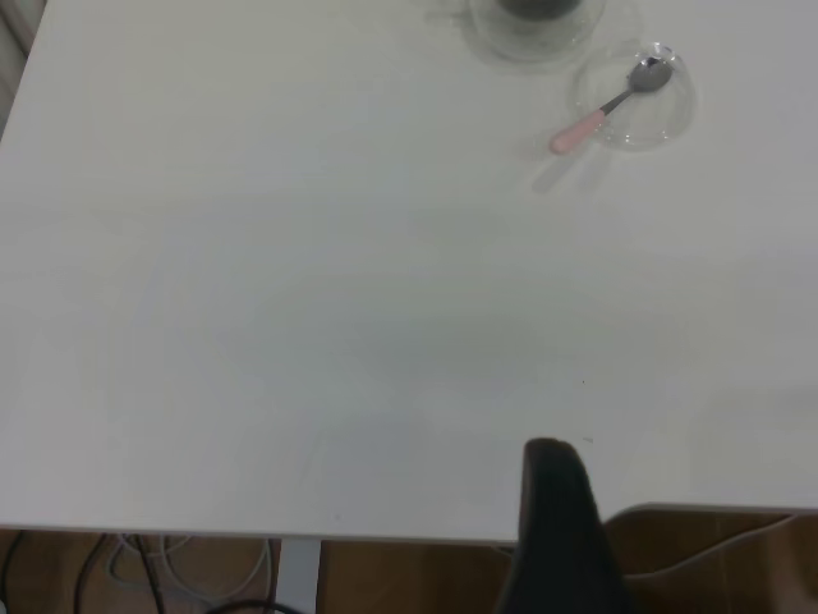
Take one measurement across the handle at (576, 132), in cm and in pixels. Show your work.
Physical span ≈ 4.8 cm
Opposite edges: (551, 150), (604, 115)
Apparent span = sqrt((604 - 551)^2 + (150 - 115)^2) = 64 px
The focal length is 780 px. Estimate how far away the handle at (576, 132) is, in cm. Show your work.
Distance = focal length * physical span / apparent span = 780 * 4.8 / 64 = 58.5 cm
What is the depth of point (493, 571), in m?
1.149
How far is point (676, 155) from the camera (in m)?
0.554
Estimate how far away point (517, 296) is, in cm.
50.9
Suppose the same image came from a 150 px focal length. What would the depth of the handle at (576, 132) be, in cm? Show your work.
Distance = focal length * physical span / apparent span = 150 * 4.8 / 64 = 11.2 cm
